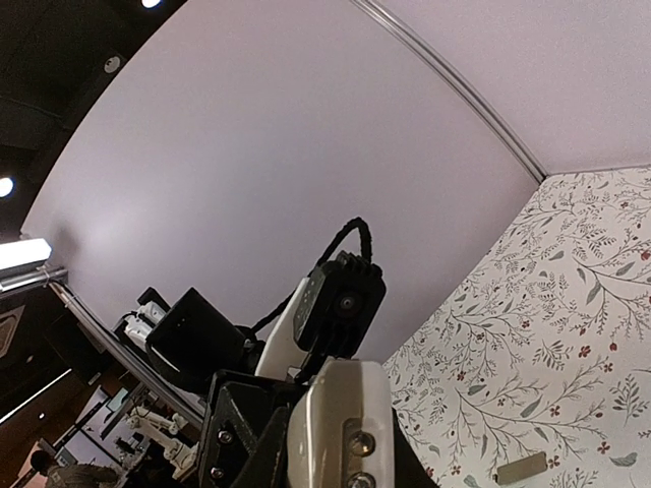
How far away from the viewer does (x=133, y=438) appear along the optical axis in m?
3.131

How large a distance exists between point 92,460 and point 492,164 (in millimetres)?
4107

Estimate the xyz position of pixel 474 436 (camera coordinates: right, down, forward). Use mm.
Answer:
(187, 245, 366)

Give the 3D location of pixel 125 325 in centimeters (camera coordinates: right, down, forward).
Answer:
(-27.8, 11.4, 41.6)

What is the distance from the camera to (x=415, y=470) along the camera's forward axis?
6.3 cm

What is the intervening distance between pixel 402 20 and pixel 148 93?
0.613m

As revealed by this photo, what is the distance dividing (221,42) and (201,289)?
1.875 feet

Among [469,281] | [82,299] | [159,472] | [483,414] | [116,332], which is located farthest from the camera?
[159,472]

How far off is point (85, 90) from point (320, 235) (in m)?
2.672

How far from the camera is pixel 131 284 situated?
2.415 feet

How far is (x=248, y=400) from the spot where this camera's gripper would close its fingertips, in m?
0.069

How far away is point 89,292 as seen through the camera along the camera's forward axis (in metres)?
0.735

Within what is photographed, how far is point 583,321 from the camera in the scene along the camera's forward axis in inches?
13.64

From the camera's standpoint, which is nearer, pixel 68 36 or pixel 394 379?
pixel 394 379

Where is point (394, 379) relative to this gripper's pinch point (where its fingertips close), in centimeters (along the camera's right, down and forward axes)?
(13.0, 21.5, 54.4)

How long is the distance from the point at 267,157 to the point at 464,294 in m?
0.501

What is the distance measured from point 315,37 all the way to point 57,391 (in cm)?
521.0

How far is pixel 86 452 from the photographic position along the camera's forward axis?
255.7 centimetres

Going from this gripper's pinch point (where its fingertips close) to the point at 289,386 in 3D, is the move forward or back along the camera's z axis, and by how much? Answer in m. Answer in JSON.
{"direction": "forward", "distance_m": 0.083}

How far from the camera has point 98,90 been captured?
214.9 cm

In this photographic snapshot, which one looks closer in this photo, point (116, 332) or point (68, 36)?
point (116, 332)

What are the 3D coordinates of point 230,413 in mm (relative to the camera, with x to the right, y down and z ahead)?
(-44, 78, 142)

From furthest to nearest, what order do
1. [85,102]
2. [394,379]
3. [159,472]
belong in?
1. [159,472]
2. [85,102]
3. [394,379]

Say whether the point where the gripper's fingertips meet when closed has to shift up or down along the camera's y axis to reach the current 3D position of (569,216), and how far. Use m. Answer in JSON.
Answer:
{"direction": "up", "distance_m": 0.101}

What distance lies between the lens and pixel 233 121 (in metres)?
0.708

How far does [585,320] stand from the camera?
34.4 cm

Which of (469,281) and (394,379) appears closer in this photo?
(394,379)
